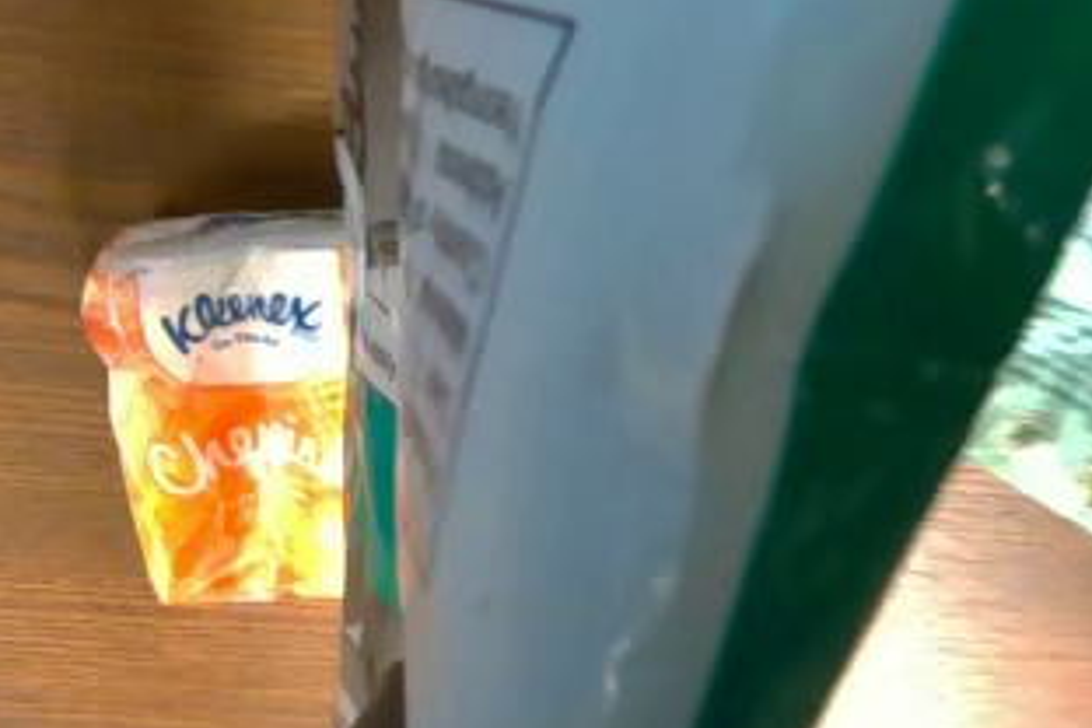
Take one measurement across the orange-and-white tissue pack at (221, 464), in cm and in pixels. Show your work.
Actual size ≈ 7.4 cm
Endpoints: (210, 219), (228, 600)
Size in pixels = √((228 − 210)² + (600 − 219)²) = 381 px
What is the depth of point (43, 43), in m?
0.20
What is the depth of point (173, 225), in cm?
21.3
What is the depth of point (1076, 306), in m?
0.20
